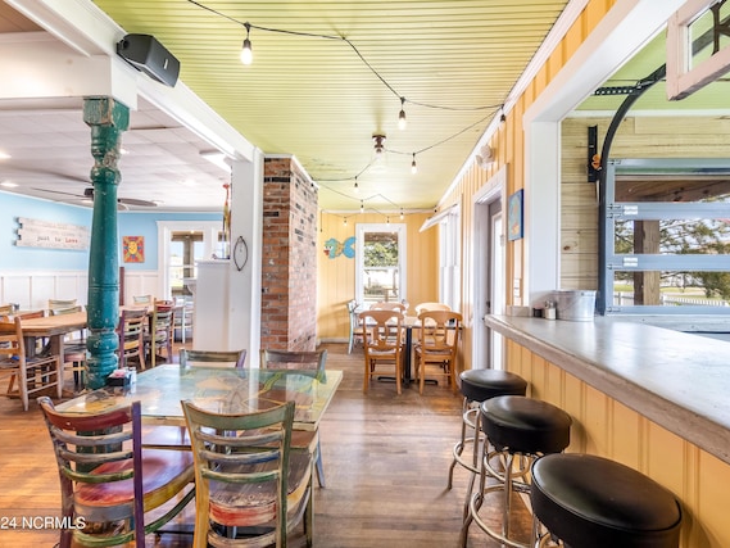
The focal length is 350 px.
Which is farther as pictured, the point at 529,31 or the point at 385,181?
the point at 385,181

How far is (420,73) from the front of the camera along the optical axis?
2106 millimetres

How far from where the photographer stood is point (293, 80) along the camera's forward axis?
223cm

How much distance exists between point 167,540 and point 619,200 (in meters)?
3.24

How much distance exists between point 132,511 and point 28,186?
556 centimetres

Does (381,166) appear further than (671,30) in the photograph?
Yes

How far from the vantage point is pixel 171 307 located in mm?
5017

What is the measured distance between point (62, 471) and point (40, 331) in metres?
2.88

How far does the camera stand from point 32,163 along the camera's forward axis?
394cm

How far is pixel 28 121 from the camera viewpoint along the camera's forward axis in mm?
2848

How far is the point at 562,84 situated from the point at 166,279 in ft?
22.9

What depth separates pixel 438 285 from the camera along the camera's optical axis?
615cm

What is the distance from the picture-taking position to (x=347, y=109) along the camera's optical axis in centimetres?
260

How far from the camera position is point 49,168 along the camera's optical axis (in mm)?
4124

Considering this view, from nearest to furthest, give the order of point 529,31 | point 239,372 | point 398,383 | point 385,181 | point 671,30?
point 671,30 → point 529,31 → point 239,372 → point 398,383 → point 385,181

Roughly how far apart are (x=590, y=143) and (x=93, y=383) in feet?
10.5

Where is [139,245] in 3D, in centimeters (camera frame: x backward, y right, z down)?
(-675, -422, -53)

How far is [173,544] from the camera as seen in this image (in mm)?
1735

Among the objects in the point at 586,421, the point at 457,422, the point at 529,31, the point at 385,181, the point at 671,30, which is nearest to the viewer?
the point at 671,30

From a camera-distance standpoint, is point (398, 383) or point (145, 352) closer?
point (398, 383)

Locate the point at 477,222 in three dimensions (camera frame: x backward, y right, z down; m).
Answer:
(-3.53, 1.17, -0.53)

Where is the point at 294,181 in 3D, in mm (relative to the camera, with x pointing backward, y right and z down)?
(-3781, -748, -996)

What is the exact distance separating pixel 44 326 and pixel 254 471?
3300 millimetres
